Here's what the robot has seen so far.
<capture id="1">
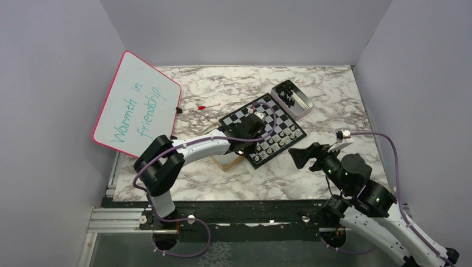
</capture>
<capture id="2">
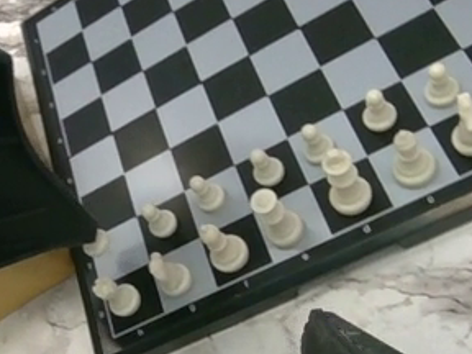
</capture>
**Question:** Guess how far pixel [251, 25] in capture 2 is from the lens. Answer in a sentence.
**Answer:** The distance from the camera to pixel [251, 25] in capture 2 is 43.7 centimetres.

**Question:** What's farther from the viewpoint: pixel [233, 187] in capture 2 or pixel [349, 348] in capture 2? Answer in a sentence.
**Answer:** Given pixel [233, 187] in capture 2 and pixel [349, 348] in capture 2, the farther one from the lens is pixel [233, 187] in capture 2.

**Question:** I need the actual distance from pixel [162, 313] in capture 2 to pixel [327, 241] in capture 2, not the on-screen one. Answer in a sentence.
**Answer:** The straight-line distance between pixel [162, 313] in capture 2 and pixel [327, 241] in capture 2 is 9.2 centimetres.

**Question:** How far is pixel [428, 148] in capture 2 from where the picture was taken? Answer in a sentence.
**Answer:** Seen from the camera, pixel [428, 148] in capture 2 lies at a depth of 36.1 centimetres.

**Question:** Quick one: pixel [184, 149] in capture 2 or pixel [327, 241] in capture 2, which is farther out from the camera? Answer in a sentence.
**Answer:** Checking pixel [327, 241] in capture 2 against pixel [184, 149] in capture 2, the farther from the camera turns out to be pixel [184, 149] in capture 2.

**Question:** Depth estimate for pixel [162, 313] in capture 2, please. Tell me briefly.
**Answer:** Pixel [162, 313] in capture 2 is at a depth of 37.2 centimetres.

